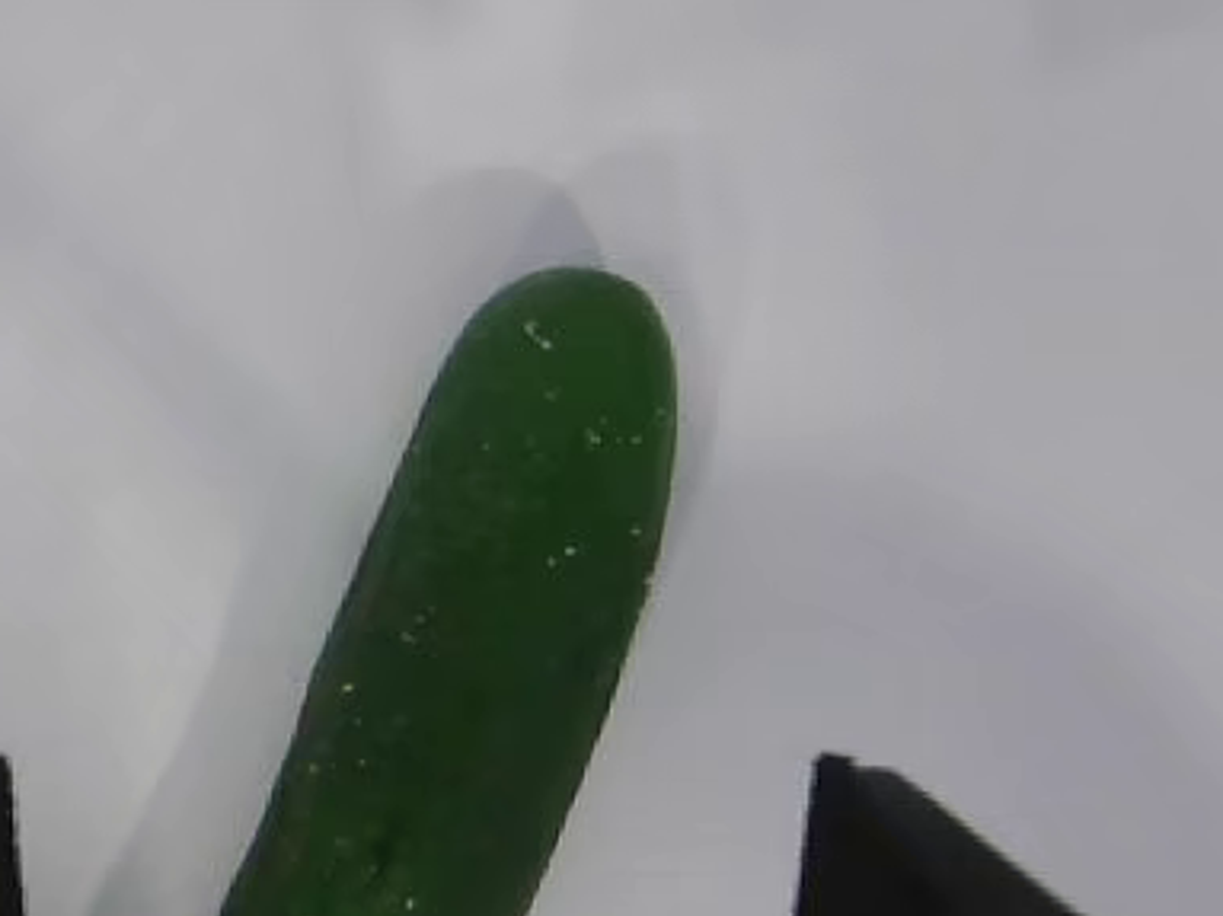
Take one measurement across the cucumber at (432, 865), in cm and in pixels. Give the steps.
True size ≈ 4.0 cm
Opposite edges: (272, 795), (529, 908)
Apparent size = √((529 - 272)² + (908 - 795)²) = 281 px
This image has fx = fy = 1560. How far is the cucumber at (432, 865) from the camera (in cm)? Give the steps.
Depth = focal length × true size / apparent size = 1560 × 4.0 / 281 = 22.2 cm
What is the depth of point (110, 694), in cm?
25.2
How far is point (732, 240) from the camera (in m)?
0.260
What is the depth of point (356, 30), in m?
0.260
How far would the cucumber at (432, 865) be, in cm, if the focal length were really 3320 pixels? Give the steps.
Depth = focal length × true size / apparent size = 3320 × 4.0 / 281 = 47.3 cm
